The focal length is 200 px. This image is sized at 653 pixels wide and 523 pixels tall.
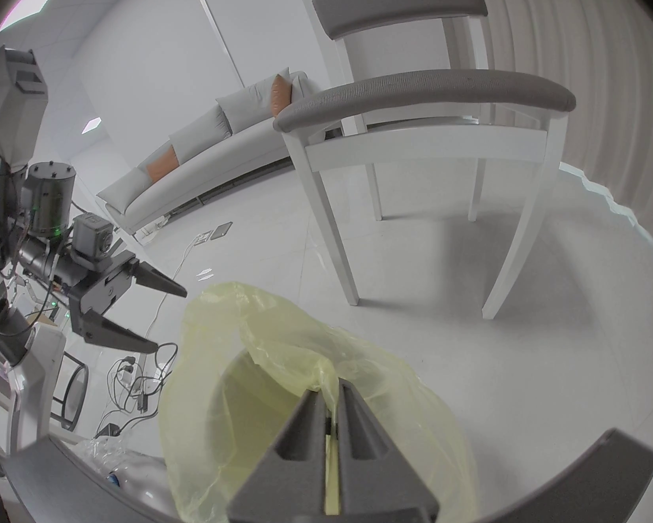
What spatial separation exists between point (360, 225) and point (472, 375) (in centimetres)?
59.2

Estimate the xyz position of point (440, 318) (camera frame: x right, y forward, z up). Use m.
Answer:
(0.260, 0.419, -0.127)

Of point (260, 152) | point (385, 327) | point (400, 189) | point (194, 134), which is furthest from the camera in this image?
point (194, 134)

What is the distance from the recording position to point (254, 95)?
4.904 feet

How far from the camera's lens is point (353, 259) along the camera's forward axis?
64.5cm

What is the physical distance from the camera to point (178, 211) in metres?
2.02

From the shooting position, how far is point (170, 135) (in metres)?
1.71

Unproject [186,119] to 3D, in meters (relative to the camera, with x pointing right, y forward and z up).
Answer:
(-1.500, 1.698, 1.560)

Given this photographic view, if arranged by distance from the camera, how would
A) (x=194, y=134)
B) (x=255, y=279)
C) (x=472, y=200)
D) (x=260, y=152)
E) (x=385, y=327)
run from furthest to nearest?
(x=194, y=134) > (x=260, y=152) > (x=255, y=279) > (x=472, y=200) > (x=385, y=327)

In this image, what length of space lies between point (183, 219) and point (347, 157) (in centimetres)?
208.9

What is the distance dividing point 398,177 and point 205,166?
148.3 centimetres

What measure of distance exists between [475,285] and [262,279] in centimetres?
66.2

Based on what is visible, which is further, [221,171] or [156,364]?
[221,171]

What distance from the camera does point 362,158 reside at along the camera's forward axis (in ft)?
0.84

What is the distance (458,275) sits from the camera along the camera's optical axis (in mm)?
480

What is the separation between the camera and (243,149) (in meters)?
1.38

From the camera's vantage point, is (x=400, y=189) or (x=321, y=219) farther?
(x=400, y=189)

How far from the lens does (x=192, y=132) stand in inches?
65.41

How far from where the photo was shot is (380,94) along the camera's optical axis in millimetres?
172

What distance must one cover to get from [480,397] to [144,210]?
2.77 meters

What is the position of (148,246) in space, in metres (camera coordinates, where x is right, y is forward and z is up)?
(-1.796, 1.665, 0.179)

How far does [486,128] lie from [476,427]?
0.46m

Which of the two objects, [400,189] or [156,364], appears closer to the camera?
[156,364]
